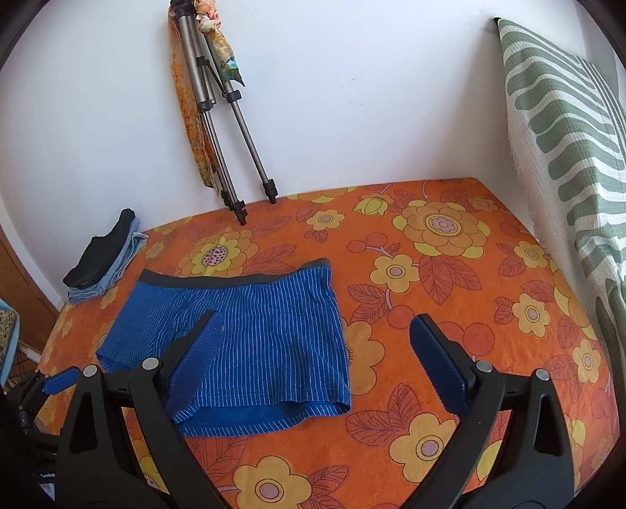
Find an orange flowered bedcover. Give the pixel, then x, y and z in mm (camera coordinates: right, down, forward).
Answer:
[449,274], at (182, 36, 286)

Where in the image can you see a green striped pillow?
[567, 129]

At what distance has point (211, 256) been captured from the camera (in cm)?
41.6

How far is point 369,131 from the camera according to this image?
440 mm

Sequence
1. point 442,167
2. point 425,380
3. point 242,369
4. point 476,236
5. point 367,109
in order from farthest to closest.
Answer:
1. point 442,167
2. point 367,109
3. point 476,236
4. point 242,369
5. point 425,380

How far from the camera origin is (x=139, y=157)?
0.46m

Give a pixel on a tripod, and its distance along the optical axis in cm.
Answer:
(240, 117), 40.0 cm

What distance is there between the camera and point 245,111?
0.41 metres

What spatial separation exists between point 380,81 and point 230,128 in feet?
1.03

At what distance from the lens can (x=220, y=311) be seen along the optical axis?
0.29 m

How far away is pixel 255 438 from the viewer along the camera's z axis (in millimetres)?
174

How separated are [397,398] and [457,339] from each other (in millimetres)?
93

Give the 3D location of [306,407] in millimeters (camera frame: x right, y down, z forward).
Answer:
(-7, 144, 183)

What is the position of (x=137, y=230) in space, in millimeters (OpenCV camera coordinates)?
(-542, -51, 595)

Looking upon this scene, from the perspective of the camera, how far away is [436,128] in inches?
16.52

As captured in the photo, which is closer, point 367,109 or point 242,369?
point 242,369

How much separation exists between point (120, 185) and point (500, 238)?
881mm

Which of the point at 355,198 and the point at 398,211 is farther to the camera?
the point at 355,198

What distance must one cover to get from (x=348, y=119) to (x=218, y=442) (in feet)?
1.78

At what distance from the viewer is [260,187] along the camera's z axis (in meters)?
0.53
